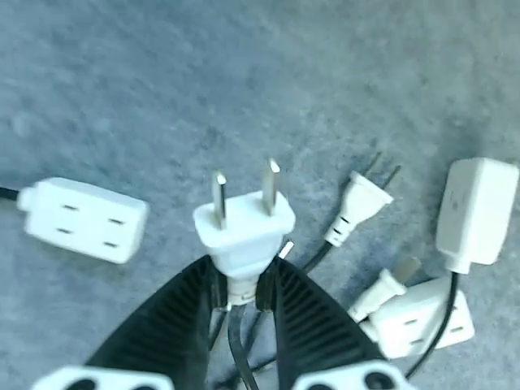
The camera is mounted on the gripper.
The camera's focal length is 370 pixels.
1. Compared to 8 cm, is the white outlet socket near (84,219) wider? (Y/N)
N.
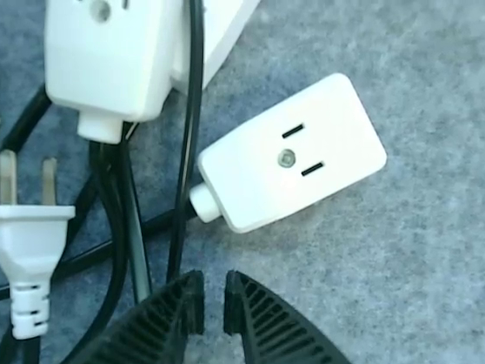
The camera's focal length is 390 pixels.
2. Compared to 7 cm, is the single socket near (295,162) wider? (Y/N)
N.
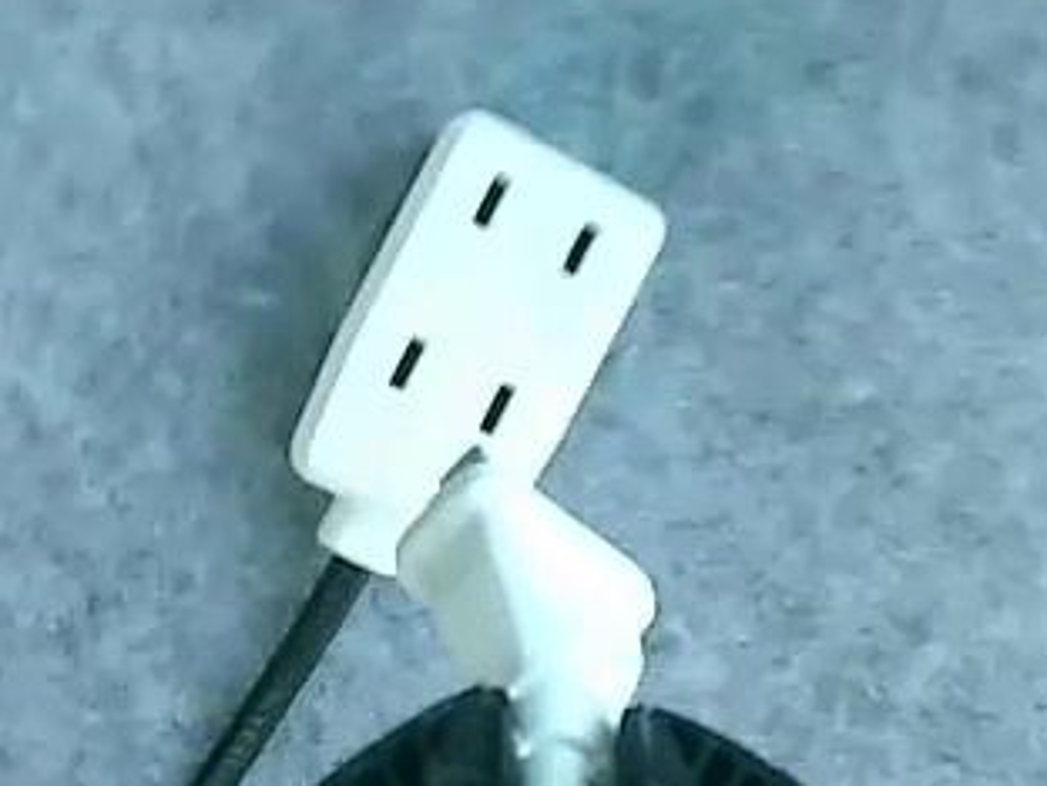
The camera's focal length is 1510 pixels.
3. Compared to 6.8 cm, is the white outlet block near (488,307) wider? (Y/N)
N.
